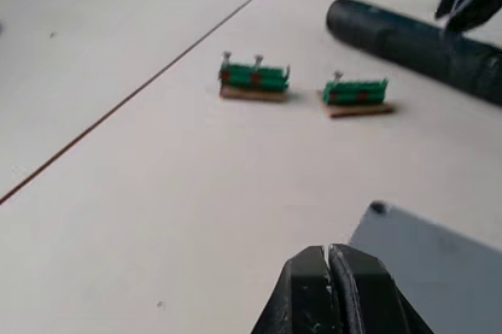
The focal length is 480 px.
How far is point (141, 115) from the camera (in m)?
0.299
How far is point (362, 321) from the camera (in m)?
0.067
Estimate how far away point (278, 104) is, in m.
0.327
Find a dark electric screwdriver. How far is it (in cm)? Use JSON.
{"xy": [482, 70], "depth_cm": 35.0}
